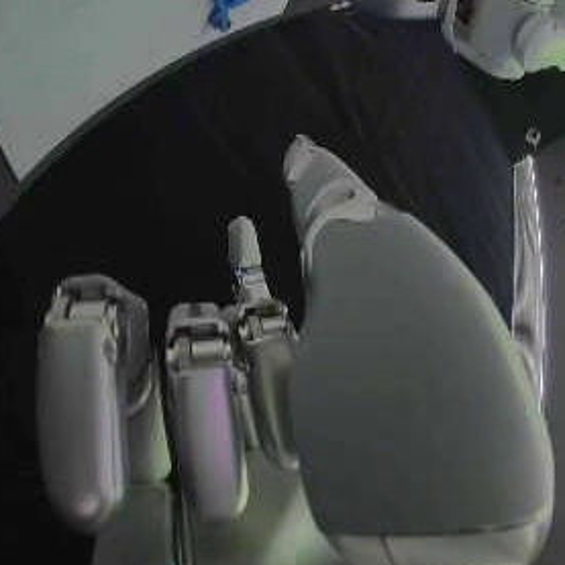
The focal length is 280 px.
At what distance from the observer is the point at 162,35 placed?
217 millimetres

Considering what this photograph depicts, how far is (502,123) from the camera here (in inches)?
70.18

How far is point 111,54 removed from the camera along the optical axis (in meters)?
0.182

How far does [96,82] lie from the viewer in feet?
0.632

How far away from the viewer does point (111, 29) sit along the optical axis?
0.162 m
